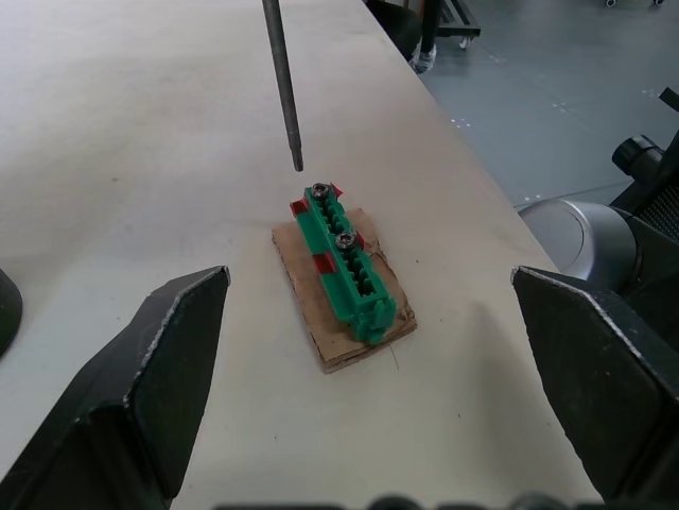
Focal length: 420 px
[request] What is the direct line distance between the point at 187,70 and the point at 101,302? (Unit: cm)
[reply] 15 centimetres
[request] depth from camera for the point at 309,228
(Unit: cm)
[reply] 12 centimetres
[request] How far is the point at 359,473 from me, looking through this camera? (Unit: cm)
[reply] 9 centimetres
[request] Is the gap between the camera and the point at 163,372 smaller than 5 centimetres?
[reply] no
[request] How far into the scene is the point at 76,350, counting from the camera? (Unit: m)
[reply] 0.11 metres
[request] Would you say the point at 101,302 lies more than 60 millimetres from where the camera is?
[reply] yes
